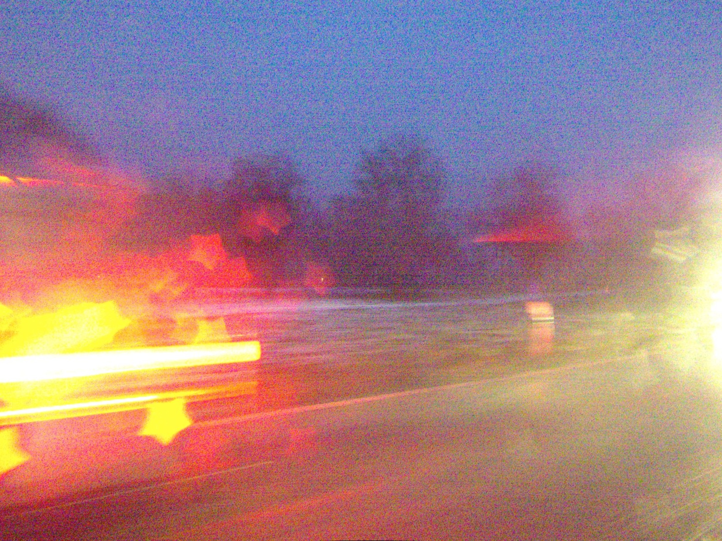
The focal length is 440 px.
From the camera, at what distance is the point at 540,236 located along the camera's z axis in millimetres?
31325

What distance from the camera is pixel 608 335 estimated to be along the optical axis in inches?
396

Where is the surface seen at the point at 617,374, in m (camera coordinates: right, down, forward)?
(3.93, 1.54, 6.72)

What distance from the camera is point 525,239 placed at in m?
34.0

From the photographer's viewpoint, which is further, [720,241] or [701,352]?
[720,241]

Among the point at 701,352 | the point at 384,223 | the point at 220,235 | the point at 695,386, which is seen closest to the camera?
the point at 220,235

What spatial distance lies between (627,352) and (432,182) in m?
16.4

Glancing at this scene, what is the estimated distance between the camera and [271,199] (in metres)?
2.36

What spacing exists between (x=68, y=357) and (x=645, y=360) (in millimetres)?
8837

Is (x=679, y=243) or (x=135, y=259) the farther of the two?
(x=679, y=243)

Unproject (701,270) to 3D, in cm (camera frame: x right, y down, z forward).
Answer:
(4830, -3, 6173)

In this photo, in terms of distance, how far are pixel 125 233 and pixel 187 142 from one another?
50 centimetres

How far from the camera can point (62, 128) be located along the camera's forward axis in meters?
1.90

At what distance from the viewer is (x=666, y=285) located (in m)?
30.0

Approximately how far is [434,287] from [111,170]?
1069 inches

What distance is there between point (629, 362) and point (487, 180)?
104 feet

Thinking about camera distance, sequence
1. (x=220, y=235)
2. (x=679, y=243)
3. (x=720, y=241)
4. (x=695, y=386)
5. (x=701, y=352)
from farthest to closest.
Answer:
(x=720, y=241), (x=679, y=243), (x=701, y=352), (x=695, y=386), (x=220, y=235)

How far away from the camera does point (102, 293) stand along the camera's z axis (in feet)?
6.61

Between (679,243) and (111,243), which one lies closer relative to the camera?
(111,243)

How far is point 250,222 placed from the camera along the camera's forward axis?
233 centimetres

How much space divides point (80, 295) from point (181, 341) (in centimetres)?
46

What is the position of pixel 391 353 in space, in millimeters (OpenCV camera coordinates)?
(562, 1451, 8091)

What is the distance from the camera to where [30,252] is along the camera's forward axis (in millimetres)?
1880
